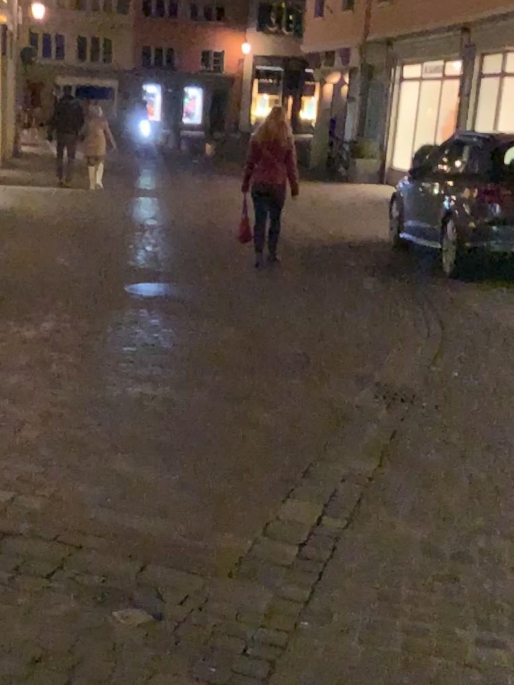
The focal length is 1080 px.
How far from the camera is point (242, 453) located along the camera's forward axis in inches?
182

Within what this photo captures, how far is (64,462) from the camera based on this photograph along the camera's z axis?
4278 mm

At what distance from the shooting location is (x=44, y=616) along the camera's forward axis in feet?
9.81

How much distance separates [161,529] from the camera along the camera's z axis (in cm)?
371

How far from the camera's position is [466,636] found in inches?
121

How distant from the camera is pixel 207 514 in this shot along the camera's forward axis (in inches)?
154

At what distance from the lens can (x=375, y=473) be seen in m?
4.50
